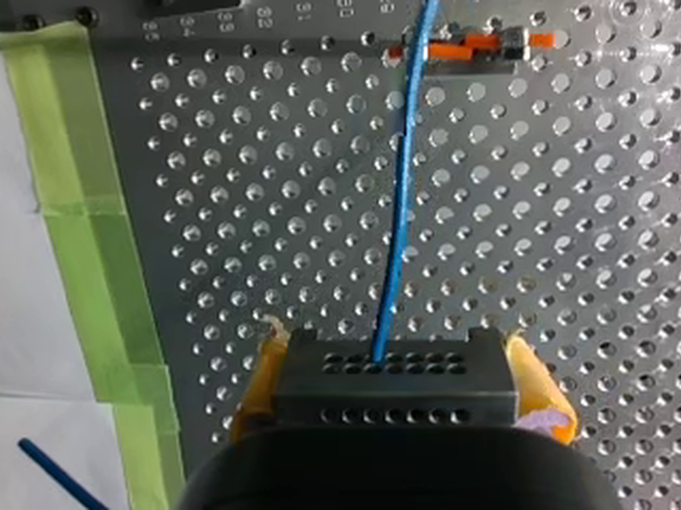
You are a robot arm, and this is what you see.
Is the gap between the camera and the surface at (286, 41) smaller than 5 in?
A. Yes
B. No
B.
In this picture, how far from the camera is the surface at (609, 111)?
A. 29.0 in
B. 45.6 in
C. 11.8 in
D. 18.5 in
C.
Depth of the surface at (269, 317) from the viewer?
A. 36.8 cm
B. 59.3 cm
A.
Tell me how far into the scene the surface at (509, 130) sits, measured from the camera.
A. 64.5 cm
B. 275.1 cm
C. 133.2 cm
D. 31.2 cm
D.
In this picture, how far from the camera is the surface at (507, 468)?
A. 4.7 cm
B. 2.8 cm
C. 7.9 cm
C.
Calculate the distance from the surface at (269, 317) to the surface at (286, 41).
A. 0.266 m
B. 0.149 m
B.
